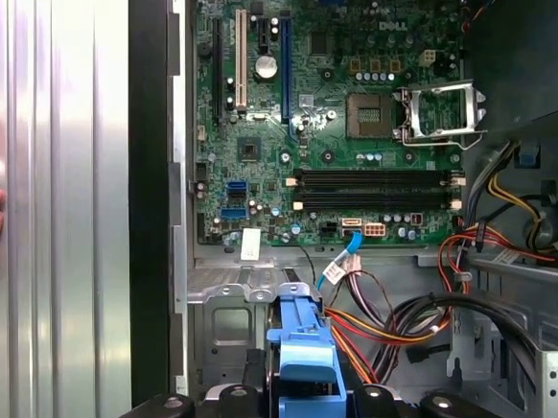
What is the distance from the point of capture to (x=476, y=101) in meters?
0.33

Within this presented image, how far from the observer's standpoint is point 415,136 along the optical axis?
13.45 inches

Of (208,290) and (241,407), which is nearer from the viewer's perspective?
(241,407)

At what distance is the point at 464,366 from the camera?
304 mm

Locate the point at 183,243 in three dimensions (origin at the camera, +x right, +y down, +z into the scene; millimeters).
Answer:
(-48, 18, 192)

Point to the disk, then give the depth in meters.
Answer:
[303,354], 0.116 meters

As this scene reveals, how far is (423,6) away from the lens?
35.2 centimetres

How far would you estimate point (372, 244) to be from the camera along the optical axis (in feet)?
1.15

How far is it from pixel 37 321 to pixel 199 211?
0.618 ft

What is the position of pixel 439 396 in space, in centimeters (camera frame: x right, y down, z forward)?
(4.6, 5.4, 10.7)

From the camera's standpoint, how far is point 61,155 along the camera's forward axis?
0.35 m

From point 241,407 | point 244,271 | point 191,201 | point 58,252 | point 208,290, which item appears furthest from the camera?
point 58,252

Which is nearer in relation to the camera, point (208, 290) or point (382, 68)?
point (208, 290)

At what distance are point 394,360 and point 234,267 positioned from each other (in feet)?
0.51

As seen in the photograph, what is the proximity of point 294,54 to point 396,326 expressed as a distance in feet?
0.83

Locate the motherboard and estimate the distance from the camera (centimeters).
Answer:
(309, 109), 34.6 centimeters

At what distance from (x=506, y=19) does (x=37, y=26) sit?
41.0cm

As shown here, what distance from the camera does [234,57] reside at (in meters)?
0.34

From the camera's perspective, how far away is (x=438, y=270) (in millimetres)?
356
